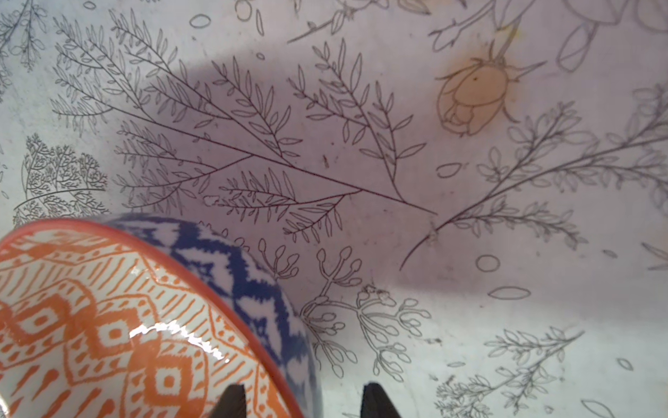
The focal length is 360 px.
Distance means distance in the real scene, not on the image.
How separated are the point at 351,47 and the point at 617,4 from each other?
0.209 feet

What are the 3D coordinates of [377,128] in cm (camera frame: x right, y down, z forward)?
(1.3, -2.3, 11.2)

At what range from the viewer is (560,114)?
10.0 centimetres

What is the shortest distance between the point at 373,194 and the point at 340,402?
0.086 metres

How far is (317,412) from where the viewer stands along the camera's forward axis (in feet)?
0.292

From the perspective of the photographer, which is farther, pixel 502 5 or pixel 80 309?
pixel 80 309

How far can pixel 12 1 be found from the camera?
132mm

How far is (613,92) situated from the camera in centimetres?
9.6

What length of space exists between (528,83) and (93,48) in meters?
0.149

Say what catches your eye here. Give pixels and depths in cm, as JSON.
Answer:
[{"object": "orange bowl", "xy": [130, 361], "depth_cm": 14.2}]

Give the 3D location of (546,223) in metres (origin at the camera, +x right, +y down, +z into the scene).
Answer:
(0.061, 0.004, 0.109)

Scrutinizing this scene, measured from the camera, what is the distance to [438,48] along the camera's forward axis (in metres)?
0.102

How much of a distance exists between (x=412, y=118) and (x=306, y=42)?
0.039m

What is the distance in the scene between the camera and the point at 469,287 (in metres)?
0.121

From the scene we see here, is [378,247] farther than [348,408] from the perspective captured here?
No

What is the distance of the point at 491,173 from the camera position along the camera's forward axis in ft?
0.356

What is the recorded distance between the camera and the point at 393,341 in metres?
0.134

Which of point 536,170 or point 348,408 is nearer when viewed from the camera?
point 536,170
